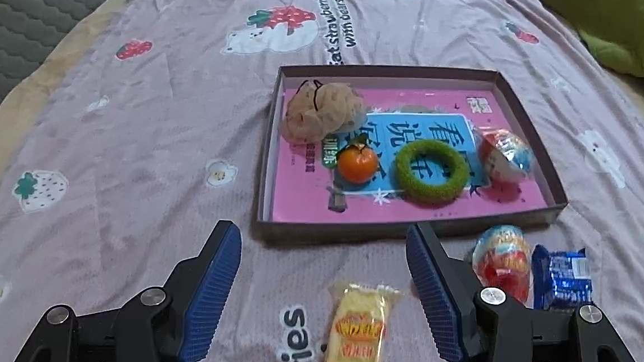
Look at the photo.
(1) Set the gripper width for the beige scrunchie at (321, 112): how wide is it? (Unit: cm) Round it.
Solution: ~9 cm
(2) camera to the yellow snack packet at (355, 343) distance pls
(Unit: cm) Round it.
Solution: ~21 cm
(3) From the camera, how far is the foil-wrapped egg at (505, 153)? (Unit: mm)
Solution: ~307 mm
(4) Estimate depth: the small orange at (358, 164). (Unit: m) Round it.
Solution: ~0.33 m
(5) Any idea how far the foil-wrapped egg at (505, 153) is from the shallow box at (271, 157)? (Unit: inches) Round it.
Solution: ~9 in
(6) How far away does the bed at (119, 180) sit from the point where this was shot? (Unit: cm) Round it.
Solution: ~33 cm
